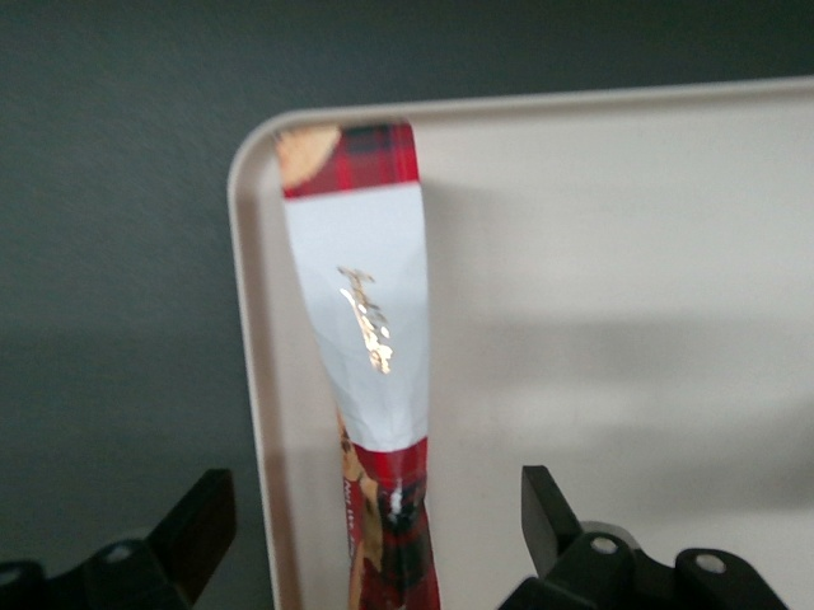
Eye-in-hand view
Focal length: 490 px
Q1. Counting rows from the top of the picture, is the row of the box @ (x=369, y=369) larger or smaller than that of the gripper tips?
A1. Smaller.

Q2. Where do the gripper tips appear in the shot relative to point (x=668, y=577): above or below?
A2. Above.

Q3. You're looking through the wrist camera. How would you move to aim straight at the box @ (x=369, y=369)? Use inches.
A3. 0.0 inches left and 1.5 inches up.

